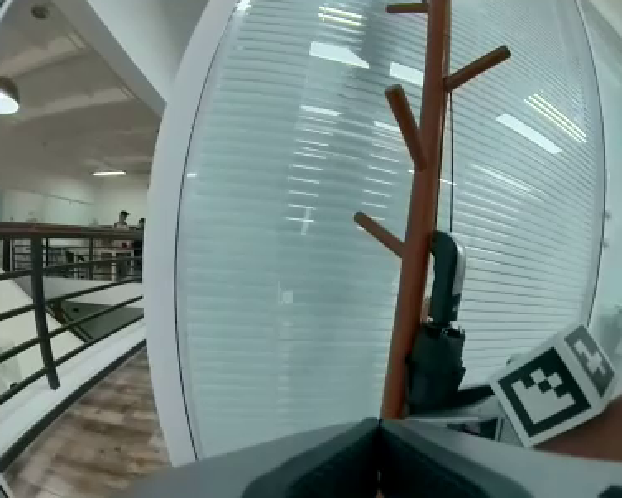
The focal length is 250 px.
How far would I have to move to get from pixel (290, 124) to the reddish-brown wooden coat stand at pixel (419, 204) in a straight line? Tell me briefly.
Estimated: 25.6 cm.

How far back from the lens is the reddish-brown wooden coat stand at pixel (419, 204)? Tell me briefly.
Approximately 25.7 cm.

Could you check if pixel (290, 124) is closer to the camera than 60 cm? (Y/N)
Y.

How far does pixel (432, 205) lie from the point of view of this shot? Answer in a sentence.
Pixel (432, 205) sits about 25.4 cm away.

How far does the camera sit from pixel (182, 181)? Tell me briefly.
Looks like 39.0 cm.

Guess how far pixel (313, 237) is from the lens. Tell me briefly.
Around 40.3 cm.

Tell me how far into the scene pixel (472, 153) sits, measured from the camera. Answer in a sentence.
Pixel (472, 153) sits about 42.1 cm away.

